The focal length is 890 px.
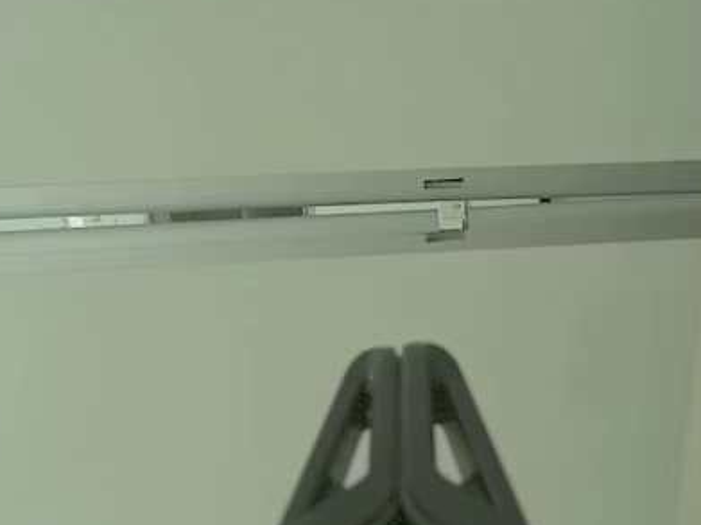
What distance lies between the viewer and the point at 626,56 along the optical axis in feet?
2.345

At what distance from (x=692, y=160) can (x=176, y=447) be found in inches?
21.04

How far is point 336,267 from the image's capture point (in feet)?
2.531

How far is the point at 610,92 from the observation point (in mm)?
725

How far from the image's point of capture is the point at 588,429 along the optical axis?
2.685 ft

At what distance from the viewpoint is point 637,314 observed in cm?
77.7

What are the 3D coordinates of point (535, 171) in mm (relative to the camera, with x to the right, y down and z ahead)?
(159, -77, 748)

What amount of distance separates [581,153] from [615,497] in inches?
13.46

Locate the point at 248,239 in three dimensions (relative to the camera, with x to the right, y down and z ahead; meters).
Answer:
(-0.085, -0.020, 0.766)

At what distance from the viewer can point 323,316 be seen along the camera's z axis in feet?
2.585

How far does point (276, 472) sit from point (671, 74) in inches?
19.77

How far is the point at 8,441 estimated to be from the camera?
0.846 metres

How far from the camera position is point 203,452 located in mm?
842

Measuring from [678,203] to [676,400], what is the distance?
18.7 centimetres

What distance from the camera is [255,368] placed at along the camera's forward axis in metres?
0.809

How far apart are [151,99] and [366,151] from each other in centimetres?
18.2

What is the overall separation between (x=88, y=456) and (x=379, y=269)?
1.110 feet

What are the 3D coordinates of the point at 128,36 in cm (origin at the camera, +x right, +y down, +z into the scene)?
(-17.6, -18.1, 72.1)
